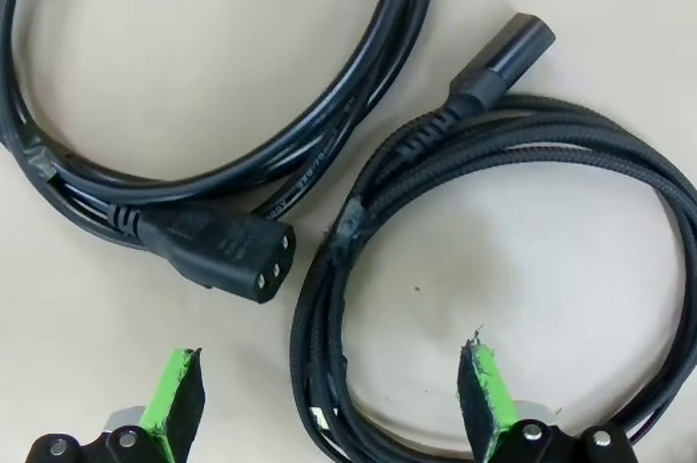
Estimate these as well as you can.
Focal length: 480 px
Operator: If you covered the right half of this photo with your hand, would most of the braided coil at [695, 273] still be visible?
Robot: no
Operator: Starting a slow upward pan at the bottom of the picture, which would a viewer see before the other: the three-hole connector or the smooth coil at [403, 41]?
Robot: the three-hole connector
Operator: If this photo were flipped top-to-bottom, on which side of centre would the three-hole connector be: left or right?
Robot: left
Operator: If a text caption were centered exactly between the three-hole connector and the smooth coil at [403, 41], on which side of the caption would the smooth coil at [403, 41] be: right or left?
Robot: right
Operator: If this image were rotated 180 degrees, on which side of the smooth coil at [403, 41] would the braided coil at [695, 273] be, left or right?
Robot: left
